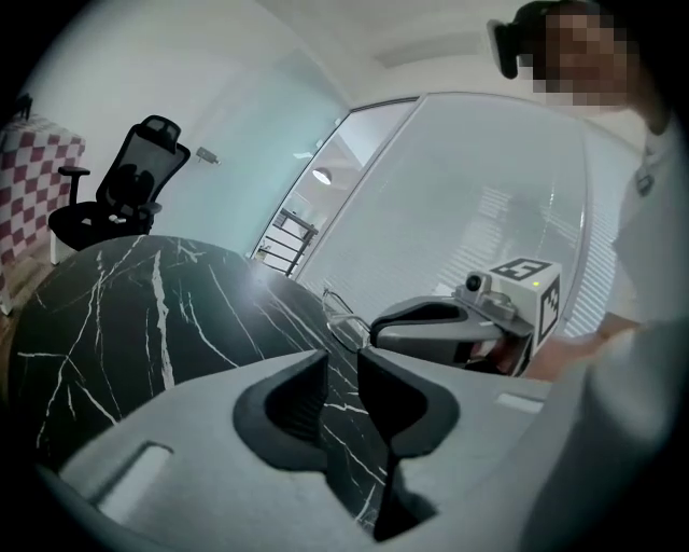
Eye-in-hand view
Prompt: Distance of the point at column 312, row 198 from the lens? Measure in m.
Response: 3.015 m.

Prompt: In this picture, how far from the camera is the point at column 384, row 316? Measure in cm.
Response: 13.6 cm.

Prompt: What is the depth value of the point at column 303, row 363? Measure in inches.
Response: 3.4 in.

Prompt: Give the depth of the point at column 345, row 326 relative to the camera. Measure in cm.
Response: 61.5 cm.

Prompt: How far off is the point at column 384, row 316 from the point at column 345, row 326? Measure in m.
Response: 0.510 m.

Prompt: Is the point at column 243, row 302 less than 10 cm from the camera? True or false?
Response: False.

